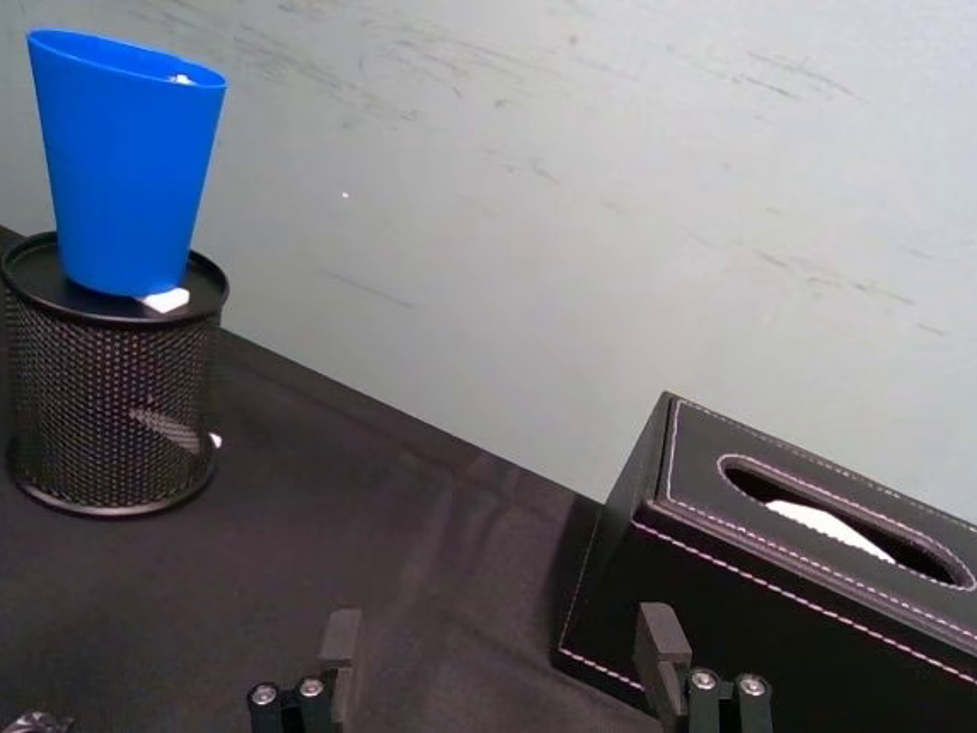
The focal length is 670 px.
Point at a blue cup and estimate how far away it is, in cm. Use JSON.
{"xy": [128, 111], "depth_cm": 21.3}
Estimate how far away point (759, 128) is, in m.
0.581
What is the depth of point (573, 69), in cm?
60.7
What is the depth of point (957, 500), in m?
0.650
